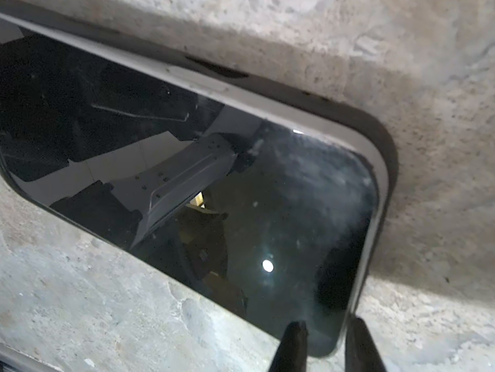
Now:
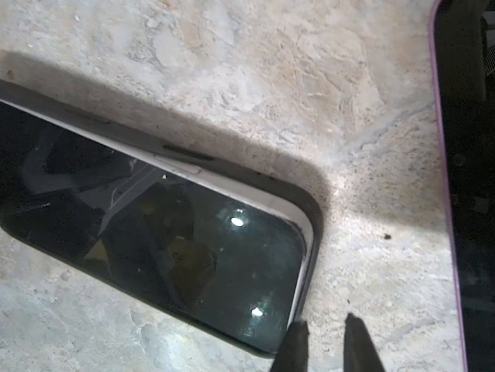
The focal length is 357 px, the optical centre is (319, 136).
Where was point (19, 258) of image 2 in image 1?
[47, 222]
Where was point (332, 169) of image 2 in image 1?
[435, 91]
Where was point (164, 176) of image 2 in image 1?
[196, 108]
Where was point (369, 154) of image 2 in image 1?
out of view
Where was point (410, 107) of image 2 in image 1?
out of view
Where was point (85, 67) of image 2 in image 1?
out of view
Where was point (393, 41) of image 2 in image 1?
out of view
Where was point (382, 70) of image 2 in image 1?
out of view
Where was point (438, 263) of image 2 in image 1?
out of view
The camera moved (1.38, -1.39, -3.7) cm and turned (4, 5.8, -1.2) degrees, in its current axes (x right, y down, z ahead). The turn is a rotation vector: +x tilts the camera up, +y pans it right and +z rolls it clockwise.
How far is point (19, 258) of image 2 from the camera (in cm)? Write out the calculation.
Match in image 1: (47, 222)
Lens distortion: small, but non-square pixels can throw off triangulation
Depth ~ 18.8 cm
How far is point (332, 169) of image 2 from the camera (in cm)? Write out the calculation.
Match in image 1: (435, 91)
Lens distortion: small
Corrected for the turn = (435, 91) rotated by (-4, -5.8, 1.2) degrees = (396, 119)
Disparity in x = 396 - 332 = 64 px
Pixels from centre = 396 - 319 = 77 px
Depth = (focal length * move right - pixels from centre * move ahead) / disparity = (357 * 1.38 - 77 * (-3.7)) / 64 = (492.66 - (-284.9)) / 64 = 777.56 / 64 = 12.1 cm
